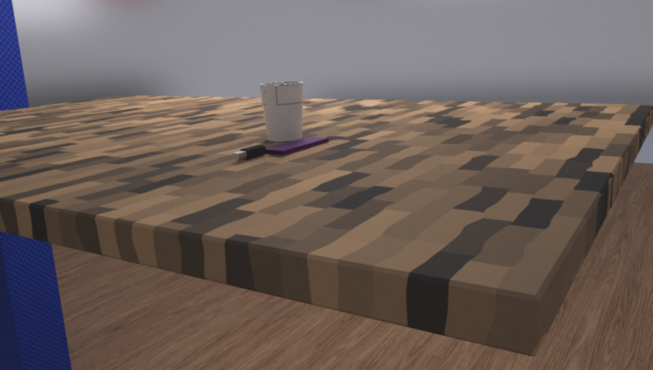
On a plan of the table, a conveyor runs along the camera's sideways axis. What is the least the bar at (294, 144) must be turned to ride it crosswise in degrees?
34
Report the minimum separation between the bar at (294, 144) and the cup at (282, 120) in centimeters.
1.6
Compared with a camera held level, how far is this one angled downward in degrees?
14
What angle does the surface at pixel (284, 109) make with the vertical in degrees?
5
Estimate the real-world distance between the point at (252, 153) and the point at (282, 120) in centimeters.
10.6
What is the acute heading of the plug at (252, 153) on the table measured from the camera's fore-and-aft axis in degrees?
33
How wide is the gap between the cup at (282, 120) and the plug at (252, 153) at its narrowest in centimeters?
8.0
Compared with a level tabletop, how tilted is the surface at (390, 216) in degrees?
0
